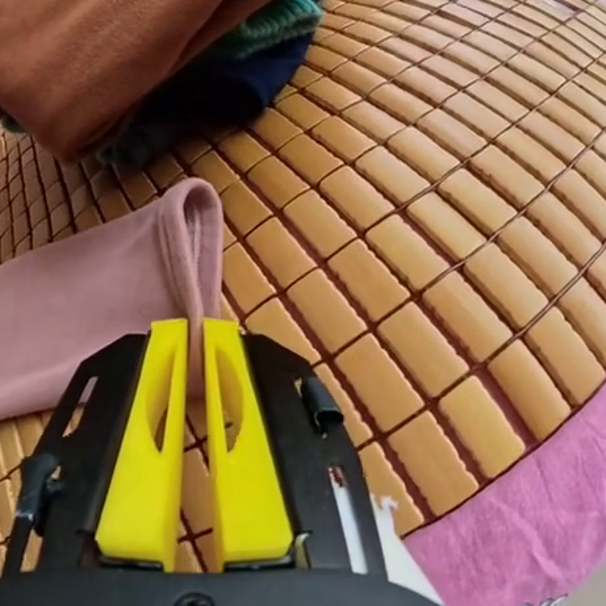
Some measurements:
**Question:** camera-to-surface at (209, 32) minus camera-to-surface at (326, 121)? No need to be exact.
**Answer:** approx. -54 mm

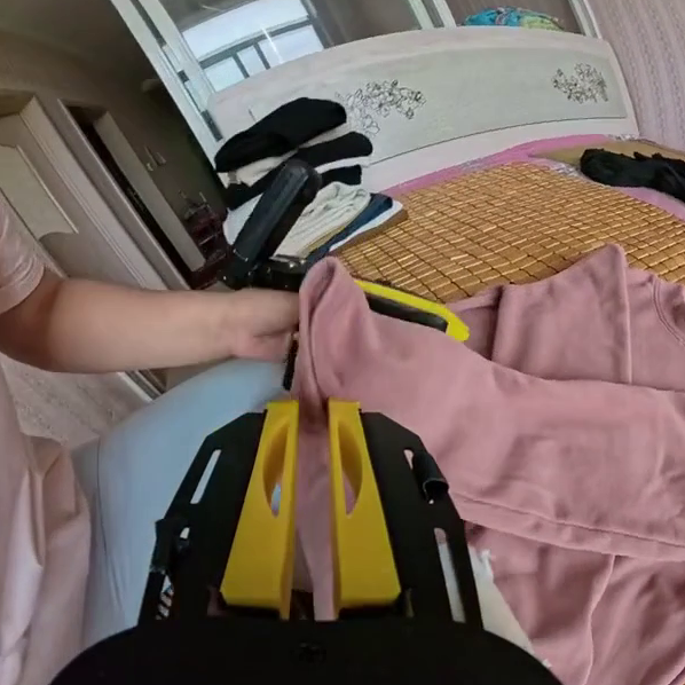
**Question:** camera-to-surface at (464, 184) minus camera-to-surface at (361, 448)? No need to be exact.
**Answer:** approx. 741 mm

